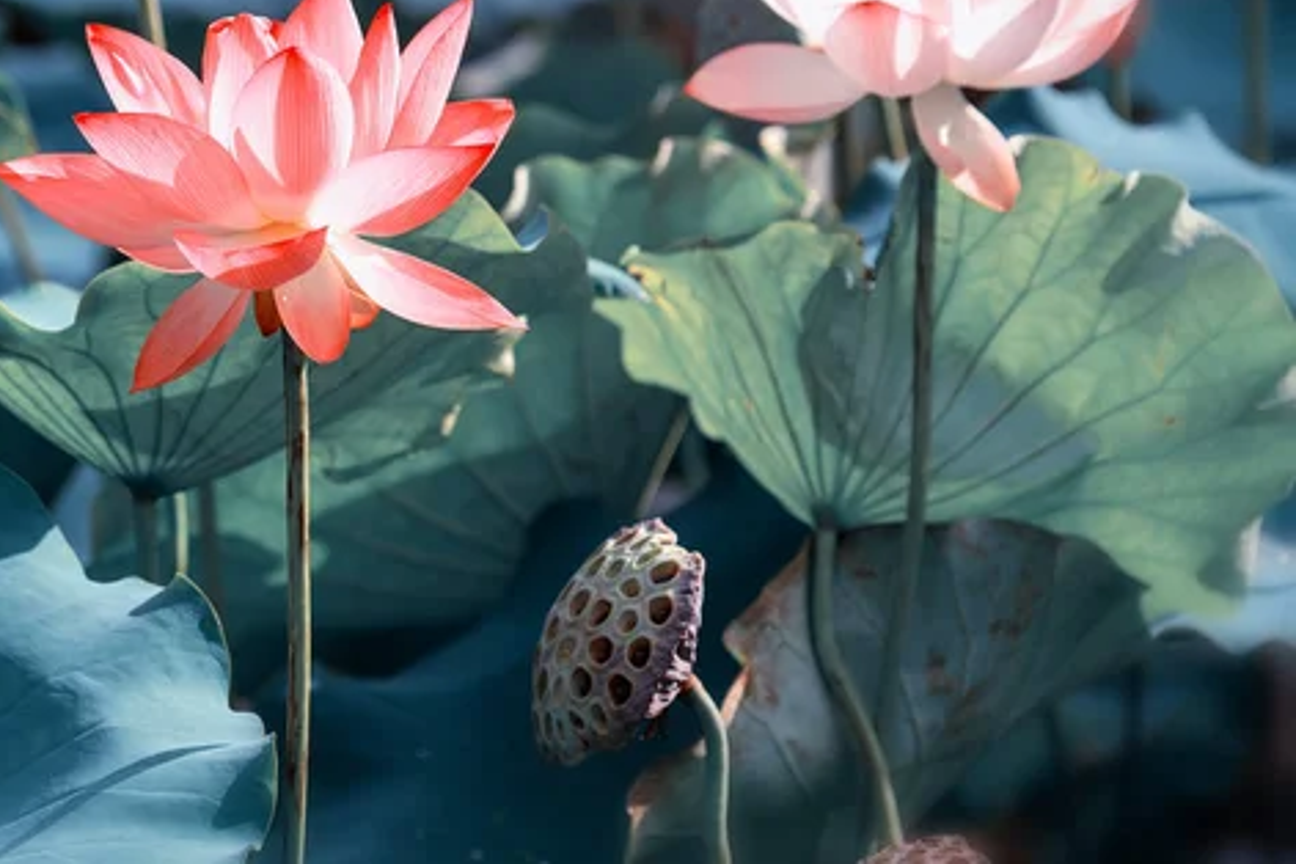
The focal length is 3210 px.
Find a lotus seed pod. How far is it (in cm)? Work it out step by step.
Pixel: (617, 645)
Opposite edges: (559, 763), (670, 529)
Span in pixels = sqrt((670 - 559)**2 + (763 - 529)**2) = 259 px
True span ~ 10.0 cm
Distance from the camera = focal length * true span / span in pixels = 3210 * 10.0 / 259 = 123.9 cm
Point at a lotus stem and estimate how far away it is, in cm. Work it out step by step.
Pixel: (920, 441)
Opposite edges: (887, 733), (925, 155)
Span in pixels = sqrt((925 - 887)**2 + (733 - 155)**2) = 579 px
True span ~ 24.0 cm
Distance from the camera = focal length * true span / span in pixels = 3210 * 24.0 / 579 = 133.1 cm
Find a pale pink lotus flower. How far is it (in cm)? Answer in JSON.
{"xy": [279, 174], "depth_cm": 116.5}
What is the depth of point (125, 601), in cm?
135.3
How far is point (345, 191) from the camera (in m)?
1.166
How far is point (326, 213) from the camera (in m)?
1.177
